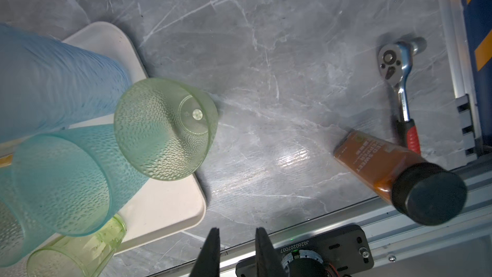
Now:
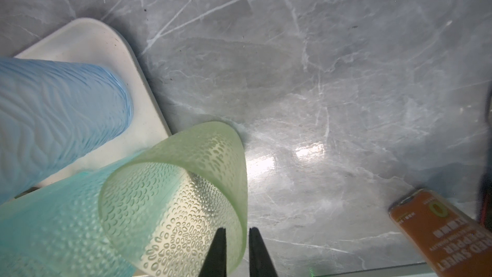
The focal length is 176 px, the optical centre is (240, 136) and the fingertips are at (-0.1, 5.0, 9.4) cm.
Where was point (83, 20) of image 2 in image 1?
[98, 23]
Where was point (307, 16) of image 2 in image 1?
[252, 13]
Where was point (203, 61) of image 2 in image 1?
[184, 49]
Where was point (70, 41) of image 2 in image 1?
[86, 39]
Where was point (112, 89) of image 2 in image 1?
[116, 70]
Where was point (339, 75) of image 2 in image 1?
[279, 51]
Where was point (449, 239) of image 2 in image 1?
[363, 152]
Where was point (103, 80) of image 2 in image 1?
[111, 63]
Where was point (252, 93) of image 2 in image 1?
[221, 69]
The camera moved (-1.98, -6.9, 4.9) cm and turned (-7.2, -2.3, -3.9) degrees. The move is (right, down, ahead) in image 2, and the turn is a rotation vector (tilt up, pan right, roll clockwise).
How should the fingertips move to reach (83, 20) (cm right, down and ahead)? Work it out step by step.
Same point in image 1: (98, 23)
Lens distortion: small, but non-square pixels can throw off triangulation
Estimated depth ≈ 14.2 cm
Right of the camera ≈ -12.7 cm
Down from the camera ≈ -8.8 cm
Offset = (right, down, depth) − fingertips = (-12.7, -8.8, 14.2) − (-0.1, 5.0, 9.4) = (-12.6, -13.8, 4.8) cm
Would the fingertips close on that exact spot? no
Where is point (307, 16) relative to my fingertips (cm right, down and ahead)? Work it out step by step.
Same point in image 1: (252, 13)
Lens distortion: small, but non-square pixels can throw off triangulation
Estimated depth ≈ 13.3 cm
Right of the camera ≈ 5.1 cm
Down from the camera ≈ -8.5 cm
Offset = (right, down, depth) − fingertips = (5.1, -8.5, 13.3) − (-0.1, 5.0, 9.4) = (5.2, -13.5, 3.9) cm
Would the fingertips close on that exact spot? no
